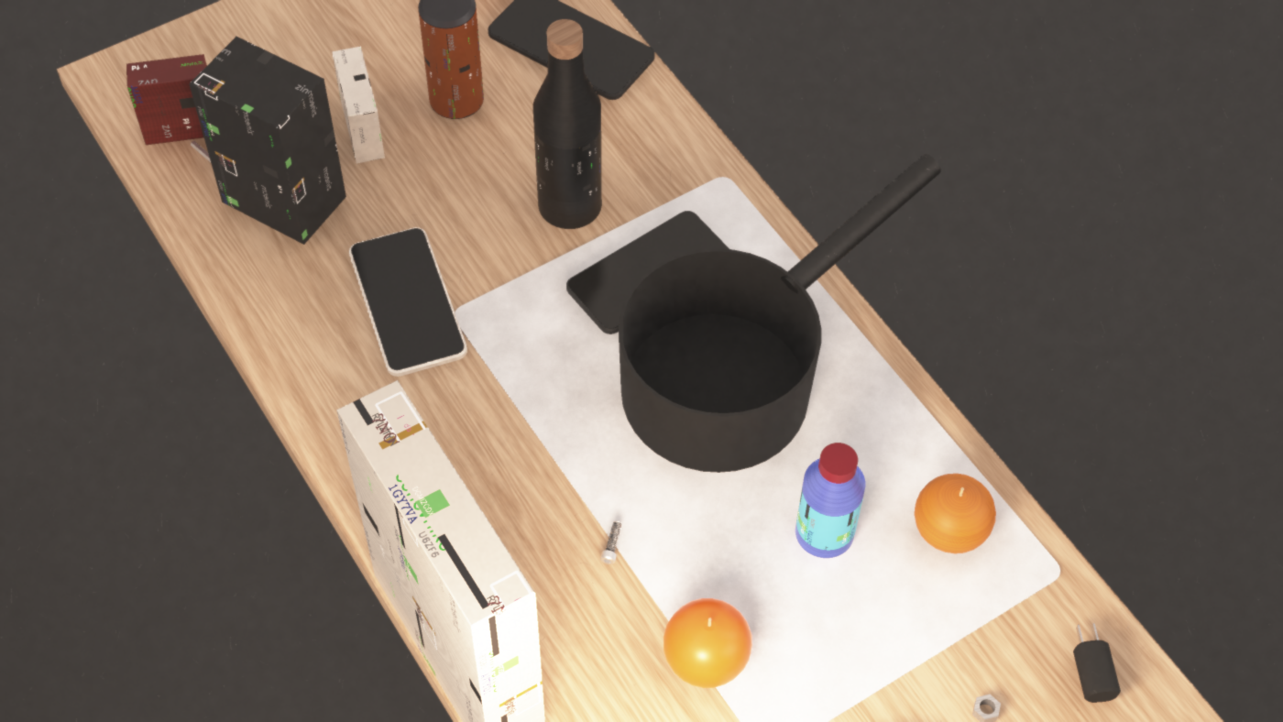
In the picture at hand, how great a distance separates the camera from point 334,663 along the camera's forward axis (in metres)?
2.51

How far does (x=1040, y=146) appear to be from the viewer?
118.73 inches

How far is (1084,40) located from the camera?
3142 mm

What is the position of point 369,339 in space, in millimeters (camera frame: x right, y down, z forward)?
(-242, -19, 1688)

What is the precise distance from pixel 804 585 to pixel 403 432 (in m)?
0.40

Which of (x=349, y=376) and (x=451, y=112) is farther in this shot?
(x=451, y=112)

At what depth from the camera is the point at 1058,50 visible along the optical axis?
3.13 meters

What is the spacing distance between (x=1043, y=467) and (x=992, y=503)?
1.18 meters

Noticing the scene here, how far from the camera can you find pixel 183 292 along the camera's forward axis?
9.310 ft

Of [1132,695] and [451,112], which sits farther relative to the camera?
[451,112]

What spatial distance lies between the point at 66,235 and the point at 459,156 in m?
1.30

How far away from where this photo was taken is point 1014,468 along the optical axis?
2687 millimetres

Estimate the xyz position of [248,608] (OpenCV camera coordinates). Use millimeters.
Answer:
(-529, 334, 2551)

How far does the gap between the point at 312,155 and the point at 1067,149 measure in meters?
1.65

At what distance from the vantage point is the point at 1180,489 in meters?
2.67

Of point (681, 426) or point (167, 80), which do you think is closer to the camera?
point (681, 426)

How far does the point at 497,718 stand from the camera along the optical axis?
139.3cm

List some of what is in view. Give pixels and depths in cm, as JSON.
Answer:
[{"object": "box", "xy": [443, 563], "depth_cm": 127.7}]
